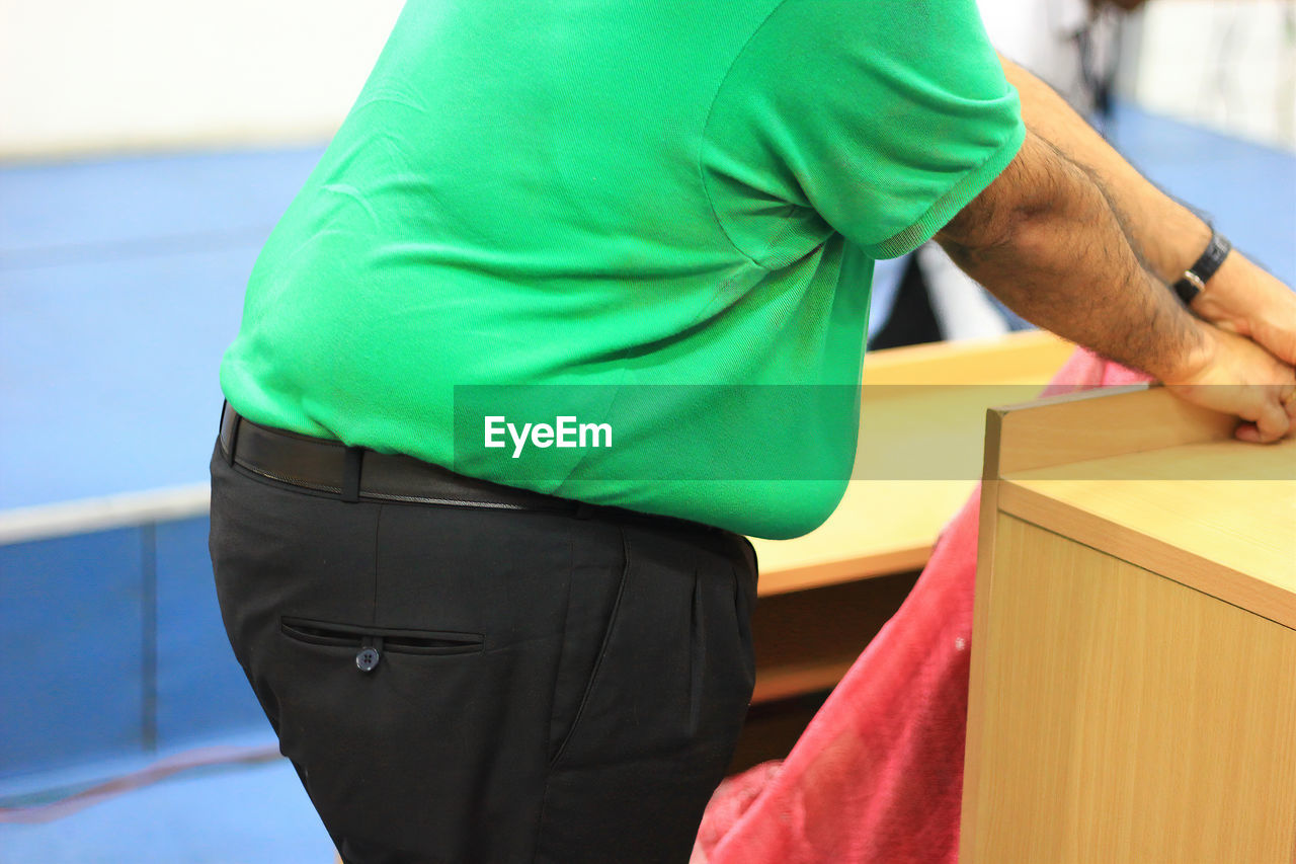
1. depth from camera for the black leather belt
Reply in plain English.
1.39 m.
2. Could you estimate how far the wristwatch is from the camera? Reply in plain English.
The depth is 1.62 m.
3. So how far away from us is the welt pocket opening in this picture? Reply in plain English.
1.40 m or so.
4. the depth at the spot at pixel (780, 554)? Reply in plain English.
About 1.89 m from the camera.
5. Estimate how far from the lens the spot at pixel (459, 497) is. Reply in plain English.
Looks like 1.38 m.
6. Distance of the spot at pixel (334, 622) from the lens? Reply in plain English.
Close to 1.40 m.
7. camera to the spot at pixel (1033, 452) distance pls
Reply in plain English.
Estimated at 1.56 m.
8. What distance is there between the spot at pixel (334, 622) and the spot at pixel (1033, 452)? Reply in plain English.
Estimated: 0.53 m.
